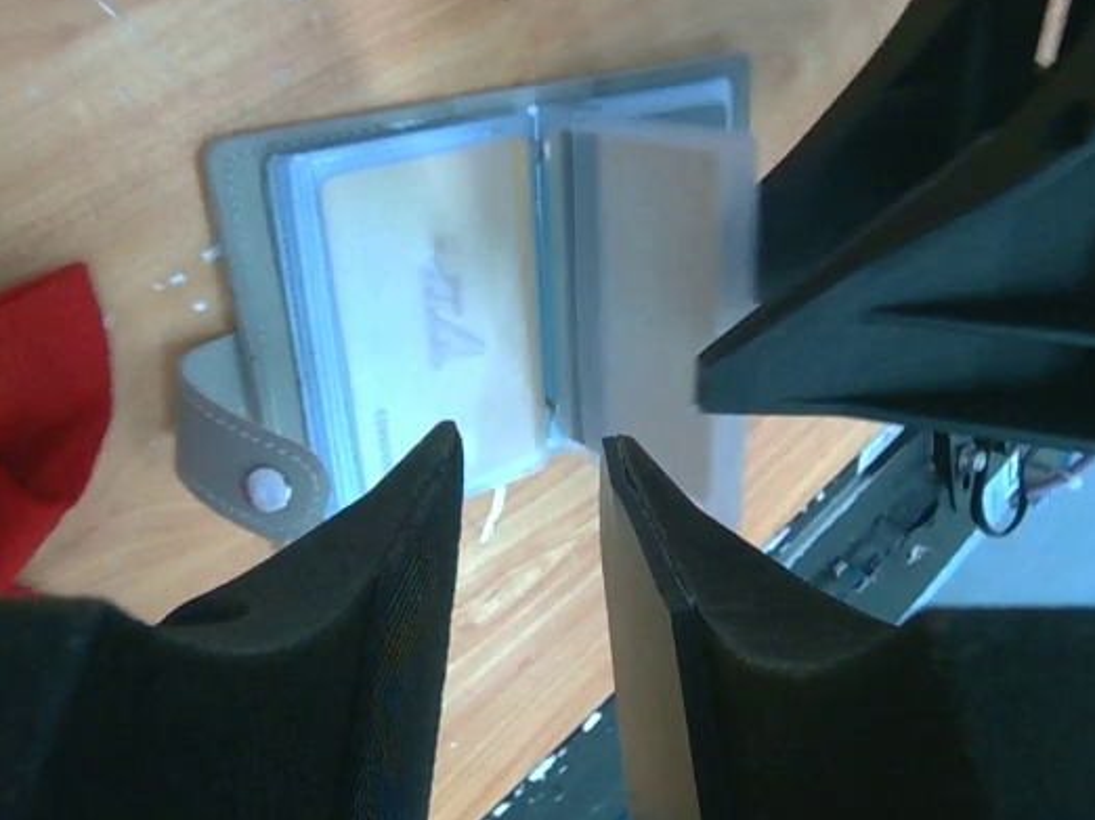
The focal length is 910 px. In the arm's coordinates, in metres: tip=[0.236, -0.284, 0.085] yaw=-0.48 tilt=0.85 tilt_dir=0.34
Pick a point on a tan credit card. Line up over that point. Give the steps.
Tan credit card: at (437, 292)
Where the gripper would land: (347, 339)
Gap right in the picture: about 0.023 m
Gap up in the picture: about 0.008 m
Picture right, in the arm's axes = (cos(yaw), sin(yaw)) = (cos(-0.48), sin(-0.48)) = (0.887, -0.462)
Picture up, in the arm's axes = (-sin(yaw), cos(yaw)) = (0.462, 0.887)
Move = gap right * picture right + gap up * picture up = 0.023 * (0.887, -0.462) + 0.008 * (0.462, 0.887) = (0.024, -0.004) m
New position = tip + move = (0.236, -0.284) + (0.024, -0.004) = (0.260, -0.288) m
Length of the move = sqrt(0.024^2 + (-0.004)^2) = 0.024 m
Already lined up (within 0.02 m)? 0.024 >= 0.02, so no
